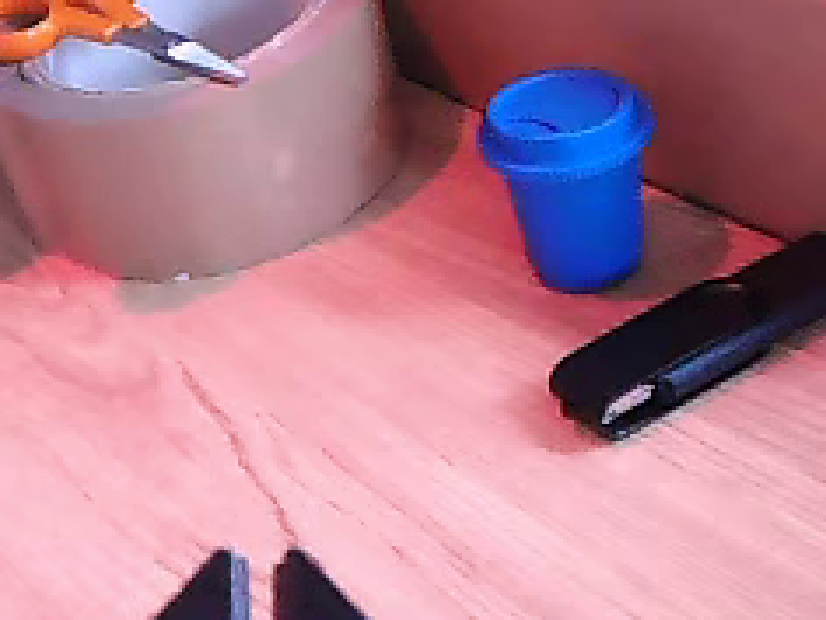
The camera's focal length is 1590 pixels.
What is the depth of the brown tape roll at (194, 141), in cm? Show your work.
Real size ≈ 10.2 cm
Opposite edges: (5, 169), (383, 43)
Apparent size = √((383 − 5)² + (169 − 43)²) = 398 px
Depth = focal length × real size ÷ apparent size = 1590 × 10.2 ÷ 398 = 40.7 cm
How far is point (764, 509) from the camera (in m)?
0.295
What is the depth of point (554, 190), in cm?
33.8
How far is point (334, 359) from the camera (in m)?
0.363
